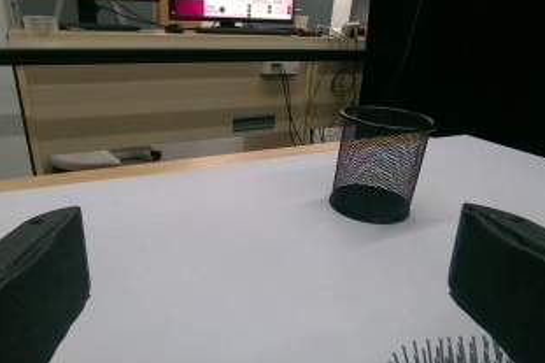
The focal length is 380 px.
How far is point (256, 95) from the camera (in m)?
1.655
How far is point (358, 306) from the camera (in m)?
0.264
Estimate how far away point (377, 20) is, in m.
1.445
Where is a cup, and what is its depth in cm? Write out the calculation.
Position in the image: (386, 132)
Edges: (339, 159), (419, 170)
Size in the image = sqrt((419 - 339)**2 + (170 - 159)**2) = 81 px
Actual size ~ 7.4 cm
Depth = focal length * actual size / size in the image = 380 * 7.4 / 81 = 34.7 cm
